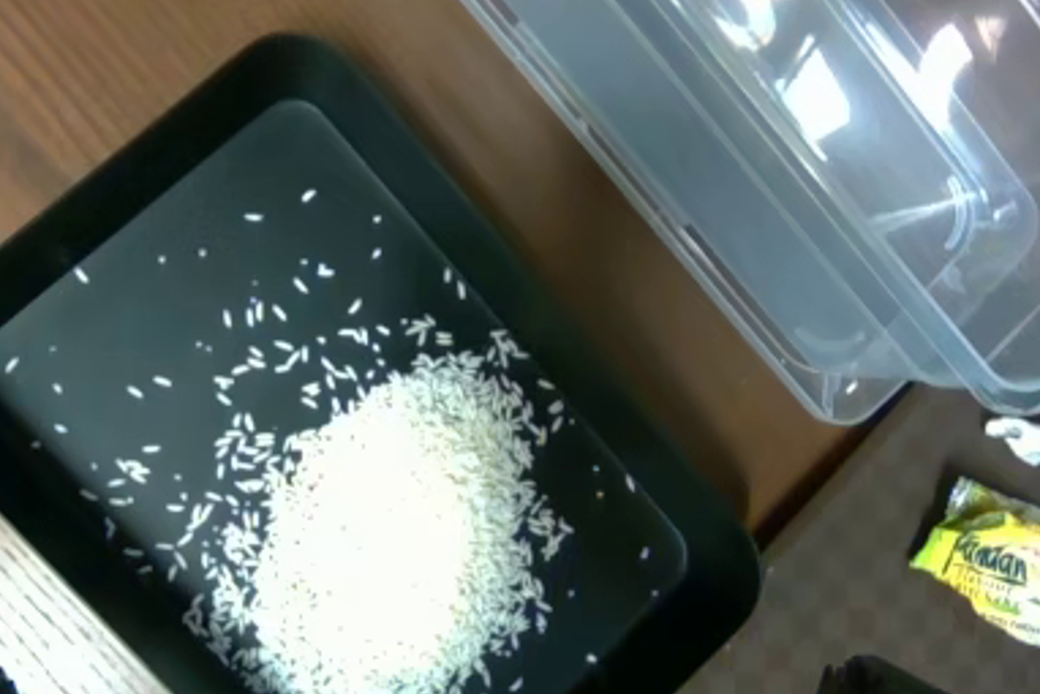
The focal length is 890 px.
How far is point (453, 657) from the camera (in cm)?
34.3
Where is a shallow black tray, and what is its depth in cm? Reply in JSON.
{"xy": [85, 317], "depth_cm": 32.5}
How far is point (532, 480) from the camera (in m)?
0.350
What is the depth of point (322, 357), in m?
0.338
